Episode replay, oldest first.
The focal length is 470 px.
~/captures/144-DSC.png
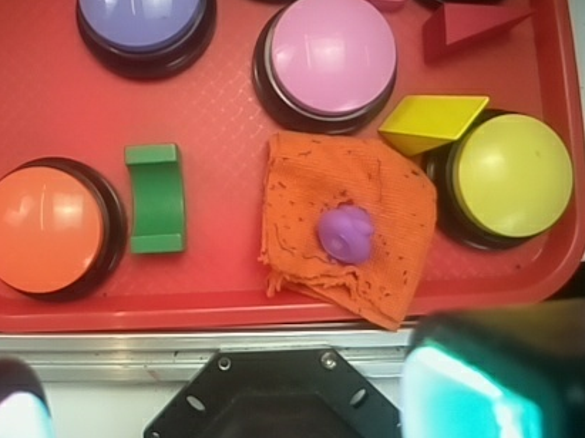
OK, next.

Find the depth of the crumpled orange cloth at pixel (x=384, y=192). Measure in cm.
26.6 centimeters.

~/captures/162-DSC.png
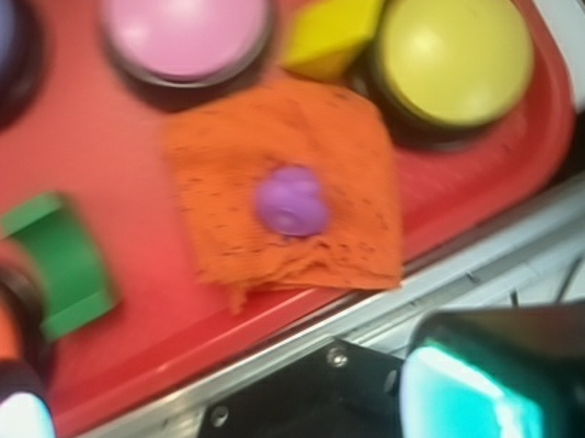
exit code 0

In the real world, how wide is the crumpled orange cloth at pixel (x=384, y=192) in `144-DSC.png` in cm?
Approximately 10.0 centimeters.

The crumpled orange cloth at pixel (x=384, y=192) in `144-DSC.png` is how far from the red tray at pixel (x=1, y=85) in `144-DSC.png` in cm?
~24.4 centimeters

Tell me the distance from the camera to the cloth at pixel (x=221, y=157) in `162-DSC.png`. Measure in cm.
I'd say 21.4 centimeters.

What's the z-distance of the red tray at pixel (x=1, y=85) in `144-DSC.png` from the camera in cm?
The depth is 29.1 centimeters.

